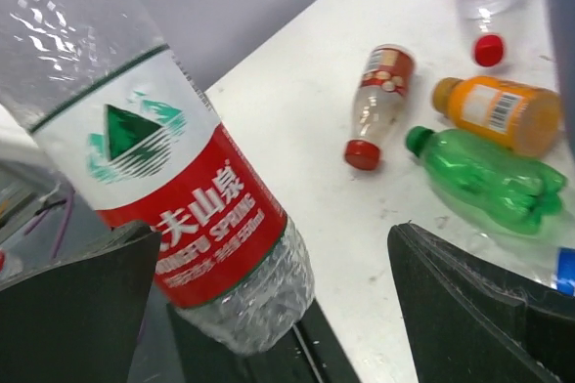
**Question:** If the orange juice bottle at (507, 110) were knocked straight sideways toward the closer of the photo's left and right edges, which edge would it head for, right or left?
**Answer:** right

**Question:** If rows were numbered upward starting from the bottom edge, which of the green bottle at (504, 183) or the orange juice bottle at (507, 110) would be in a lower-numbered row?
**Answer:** the green bottle

